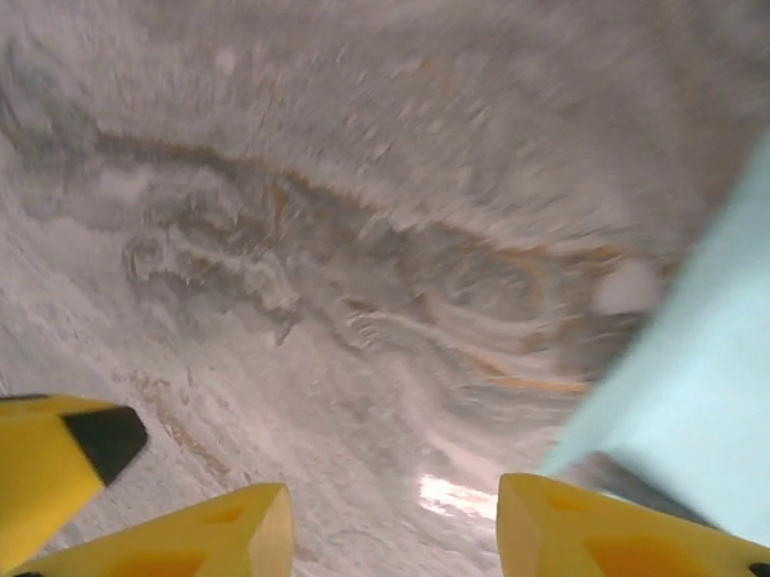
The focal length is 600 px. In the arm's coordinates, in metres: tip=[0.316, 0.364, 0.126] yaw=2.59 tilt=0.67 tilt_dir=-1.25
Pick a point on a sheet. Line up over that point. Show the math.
Sheet: pixel (752, 373)
Spot straight below the gripper: (570, 382)
Offset right in the picture: about 0.049 m
Offset up in the picture: about 0.007 m
Picture right, in the arm's axes = (cos(yaw), sin(yaw)) = (cos(2.59), sin(2.59)) = (-0.852, 0.524)
Picture up, in the arm's axes = (-sin(yaw), cos(yaw)) = (-0.524, -0.852)
Move = offset right * picture right + offset up * picture up = 0.049 * (-0.852, 0.524) + 0.007 * (-0.524, -0.852) = (-0.045, 0.020) m
Goal = tip + move = (0.316, 0.364) + (-0.045, 0.020) = (0.271, 0.384) m
Distance to move = sqrt((-0.045)^2 + 0.020^2) = 0.049 m
Lined up to begin with (within 0.02 m)? 0.049 >= 0.02, so no
